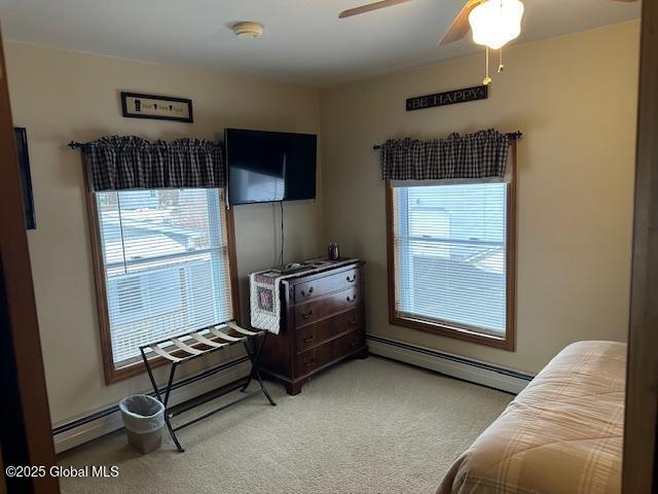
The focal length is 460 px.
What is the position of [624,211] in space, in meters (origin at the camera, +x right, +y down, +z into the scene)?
(1.82, -0.22, 2.79)

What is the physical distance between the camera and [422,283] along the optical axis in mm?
3898

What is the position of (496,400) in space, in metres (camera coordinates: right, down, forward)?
(1.21, 1.11, 3.30)

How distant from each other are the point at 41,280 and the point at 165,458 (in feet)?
4.27

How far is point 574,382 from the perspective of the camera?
2.05m

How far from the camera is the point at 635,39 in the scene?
104 inches

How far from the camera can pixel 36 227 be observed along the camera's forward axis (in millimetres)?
2676

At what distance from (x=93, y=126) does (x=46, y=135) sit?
0.28 m

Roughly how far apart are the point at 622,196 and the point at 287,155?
2401 millimetres

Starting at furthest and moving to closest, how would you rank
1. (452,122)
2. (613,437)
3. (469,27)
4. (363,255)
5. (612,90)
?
(363,255) > (452,122) > (612,90) > (469,27) > (613,437)

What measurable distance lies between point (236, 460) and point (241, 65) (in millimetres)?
2690

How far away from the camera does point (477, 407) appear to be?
3.22 m

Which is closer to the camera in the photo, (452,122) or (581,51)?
(581,51)

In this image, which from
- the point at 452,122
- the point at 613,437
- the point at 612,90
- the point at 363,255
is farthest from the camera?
the point at 363,255

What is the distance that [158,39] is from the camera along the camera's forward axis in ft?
8.87

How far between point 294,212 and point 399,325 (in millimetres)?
1389

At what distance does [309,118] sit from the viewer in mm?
4258

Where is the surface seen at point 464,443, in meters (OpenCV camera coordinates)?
(0.83, 1.21, 2.80)

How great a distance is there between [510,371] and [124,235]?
9.61ft

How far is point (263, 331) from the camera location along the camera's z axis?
338 cm

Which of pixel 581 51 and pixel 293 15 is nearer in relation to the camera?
pixel 293 15

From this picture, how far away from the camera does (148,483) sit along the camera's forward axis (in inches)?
99.5

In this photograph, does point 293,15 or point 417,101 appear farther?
point 417,101
